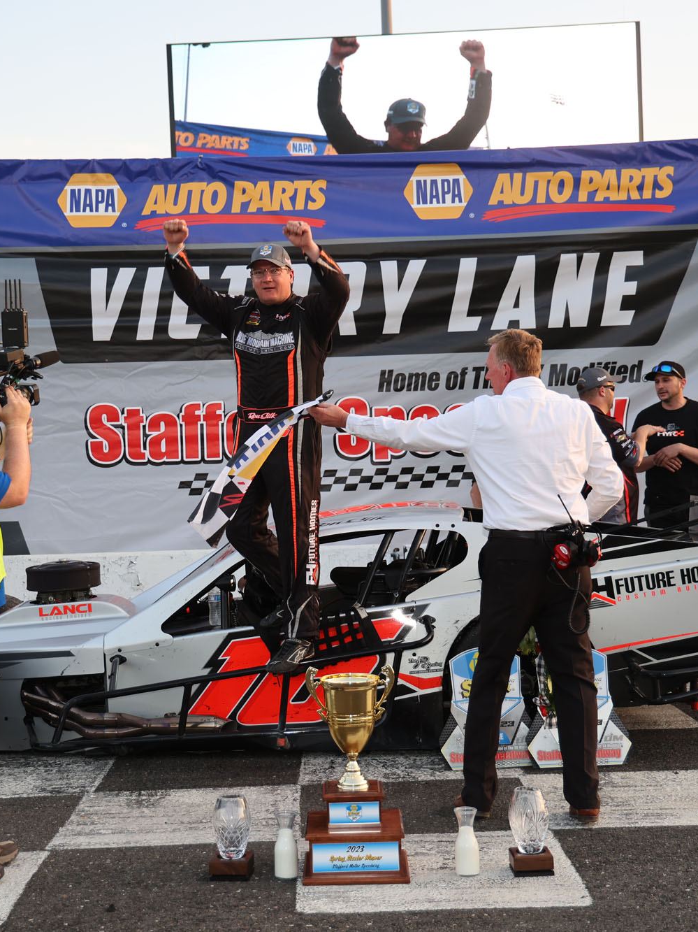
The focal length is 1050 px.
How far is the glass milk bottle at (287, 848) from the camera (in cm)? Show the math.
Edge pixels: (285, 810), (286, 879)
Actual size parallel to the image plane ≈ 23.7 cm
Size in the image = √((286 - 285)² + (879 - 810)²) = 69 px
Depth = focal length × actual size / size in the image = 1050 × 23.7 / 69 = 360.7 cm
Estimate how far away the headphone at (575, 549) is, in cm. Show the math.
Edge pixels: (552, 547), (599, 547)
Actual size parallel to the image plane ≈ 18.1 cm
Size in the image = 599 - 552 = 47 px
Depth = focal length × actual size / size in the image = 1050 × 18.1 / 47 = 404.4 cm
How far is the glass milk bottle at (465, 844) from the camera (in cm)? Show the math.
Edge pixels: (464, 805), (468, 876)
Actual size parallel to the image plane ≈ 24.2 cm
Size in the image = √((468 - 464)² + (876 - 805)²) = 71 px
Depth = focal length × actual size / size in the image = 1050 × 24.2 / 71 = 357.9 cm
